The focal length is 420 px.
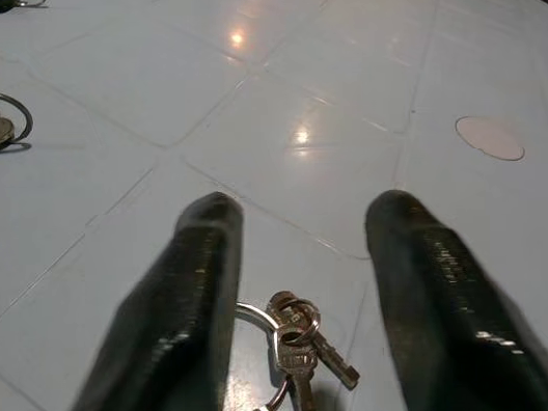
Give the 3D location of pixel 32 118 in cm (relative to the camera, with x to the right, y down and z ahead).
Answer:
(-11.8, -4.2, 20.3)

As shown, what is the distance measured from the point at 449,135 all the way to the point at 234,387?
0.708ft

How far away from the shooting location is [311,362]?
0.140 metres

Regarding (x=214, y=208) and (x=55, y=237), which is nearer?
(x=214, y=208)

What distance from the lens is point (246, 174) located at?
0.206 m

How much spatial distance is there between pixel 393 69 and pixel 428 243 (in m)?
0.290

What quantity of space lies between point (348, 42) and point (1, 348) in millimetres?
321

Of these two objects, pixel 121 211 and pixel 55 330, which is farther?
pixel 121 211

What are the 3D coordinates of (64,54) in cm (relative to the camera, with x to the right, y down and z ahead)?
(-12.6, -9.1, 25.0)

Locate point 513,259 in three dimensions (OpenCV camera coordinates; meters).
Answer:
(0.116, 0.026, 0.201)

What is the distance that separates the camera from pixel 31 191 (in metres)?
0.173

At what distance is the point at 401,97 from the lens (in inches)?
11.72

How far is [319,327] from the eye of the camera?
15.3cm

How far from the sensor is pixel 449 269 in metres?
0.067

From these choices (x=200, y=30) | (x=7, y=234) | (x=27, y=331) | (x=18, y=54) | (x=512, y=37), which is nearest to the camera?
(x=27, y=331)

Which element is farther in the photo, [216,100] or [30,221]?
[216,100]

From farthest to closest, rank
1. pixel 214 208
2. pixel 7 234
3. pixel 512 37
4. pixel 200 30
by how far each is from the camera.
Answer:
pixel 512 37 > pixel 200 30 > pixel 7 234 > pixel 214 208

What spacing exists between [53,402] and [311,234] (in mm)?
112

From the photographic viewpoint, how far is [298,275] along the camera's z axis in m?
0.169

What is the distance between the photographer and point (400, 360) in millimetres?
76

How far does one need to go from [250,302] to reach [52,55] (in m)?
0.197

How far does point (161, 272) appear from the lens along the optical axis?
0.223 ft
